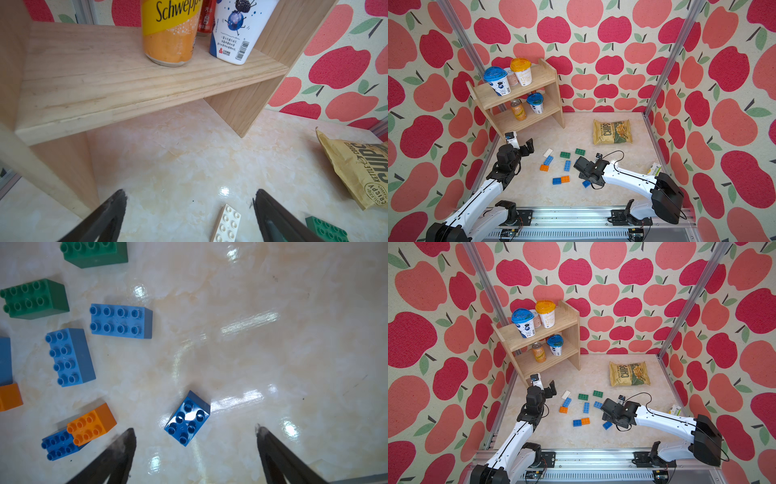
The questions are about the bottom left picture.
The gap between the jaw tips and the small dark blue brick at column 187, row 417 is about 6 cm.
